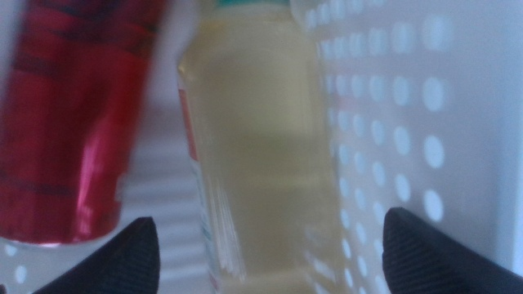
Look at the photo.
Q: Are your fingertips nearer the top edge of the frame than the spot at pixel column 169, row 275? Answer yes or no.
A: Yes
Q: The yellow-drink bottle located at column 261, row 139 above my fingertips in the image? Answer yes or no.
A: Yes
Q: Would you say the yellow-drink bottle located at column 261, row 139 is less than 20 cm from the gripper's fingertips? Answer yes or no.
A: Yes
